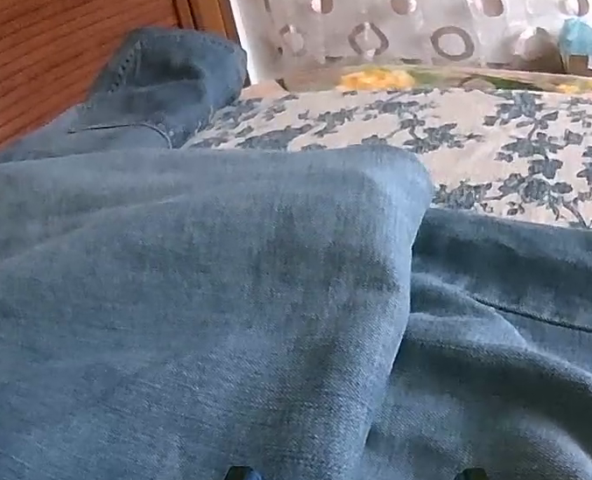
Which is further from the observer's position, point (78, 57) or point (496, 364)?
point (78, 57)

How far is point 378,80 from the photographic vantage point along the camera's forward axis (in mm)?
1288

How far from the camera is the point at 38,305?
0.181 m

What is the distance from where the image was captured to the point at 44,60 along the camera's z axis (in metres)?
0.900

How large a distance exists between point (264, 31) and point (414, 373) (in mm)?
2224

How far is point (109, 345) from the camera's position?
167 millimetres

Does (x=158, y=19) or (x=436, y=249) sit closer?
(x=436, y=249)

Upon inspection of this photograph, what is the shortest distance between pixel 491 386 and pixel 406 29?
1989 millimetres

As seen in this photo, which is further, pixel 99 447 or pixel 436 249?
pixel 436 249

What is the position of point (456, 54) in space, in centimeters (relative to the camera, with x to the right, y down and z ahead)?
(56.6, -70.7, 188.9)

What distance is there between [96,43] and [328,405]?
1.057 meters

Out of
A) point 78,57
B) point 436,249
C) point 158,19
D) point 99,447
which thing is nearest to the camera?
point 99,447

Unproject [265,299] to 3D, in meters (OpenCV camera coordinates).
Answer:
(-0.010, 0.019, 0.172)

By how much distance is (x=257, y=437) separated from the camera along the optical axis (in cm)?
13.5

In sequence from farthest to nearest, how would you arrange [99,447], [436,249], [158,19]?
1. [158,19]
2. [436,249]
3. [99,447]

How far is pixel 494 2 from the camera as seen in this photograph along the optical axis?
1717 mm

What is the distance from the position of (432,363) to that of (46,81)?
963 millimetres

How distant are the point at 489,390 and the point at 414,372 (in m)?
0.025

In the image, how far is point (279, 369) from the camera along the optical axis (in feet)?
0.500

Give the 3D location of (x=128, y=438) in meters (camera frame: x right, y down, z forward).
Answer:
(-0.048, 0.053, 0.139)

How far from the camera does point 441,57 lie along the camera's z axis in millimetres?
1919

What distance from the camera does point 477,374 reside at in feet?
0.507

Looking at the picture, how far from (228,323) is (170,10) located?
1.188 metres
